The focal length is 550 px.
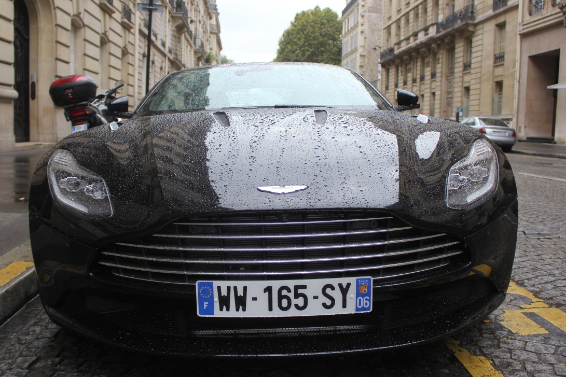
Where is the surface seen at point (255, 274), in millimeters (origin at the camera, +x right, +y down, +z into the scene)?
(-88, 276, 1752)

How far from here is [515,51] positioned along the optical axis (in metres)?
26.6

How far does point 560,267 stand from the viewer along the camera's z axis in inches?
135

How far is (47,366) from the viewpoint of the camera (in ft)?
6.70

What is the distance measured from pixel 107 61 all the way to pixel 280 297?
62.2ft

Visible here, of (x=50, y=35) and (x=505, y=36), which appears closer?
(x=50, y=35)

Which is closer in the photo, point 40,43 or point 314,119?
point 314,119

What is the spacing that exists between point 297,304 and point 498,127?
18.8 metres

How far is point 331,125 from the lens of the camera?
2.40m

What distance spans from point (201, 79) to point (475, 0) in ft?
105

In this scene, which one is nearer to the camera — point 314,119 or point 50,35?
point 314,119

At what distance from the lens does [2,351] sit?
7.20 ft

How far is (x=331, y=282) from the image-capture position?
1.76 metres

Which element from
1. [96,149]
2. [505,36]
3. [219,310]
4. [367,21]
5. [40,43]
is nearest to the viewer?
[219,310]

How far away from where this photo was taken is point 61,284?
6.30 ft

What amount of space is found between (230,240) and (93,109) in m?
5.58

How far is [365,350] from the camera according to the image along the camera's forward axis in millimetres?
1764

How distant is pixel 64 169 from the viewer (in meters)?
2.08

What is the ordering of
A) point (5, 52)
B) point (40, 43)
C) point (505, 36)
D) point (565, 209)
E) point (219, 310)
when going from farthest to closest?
point (505, 36)
point (40, 43)
point (5, 52)
point (565, 209)
point (219, 310)

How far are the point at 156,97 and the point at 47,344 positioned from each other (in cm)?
171

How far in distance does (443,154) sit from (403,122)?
472 mm

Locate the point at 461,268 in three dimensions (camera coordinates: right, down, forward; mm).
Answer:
(607, 273, 1881)

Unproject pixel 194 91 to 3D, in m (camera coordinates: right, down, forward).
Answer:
(-0.54, -0.59, 3.31)
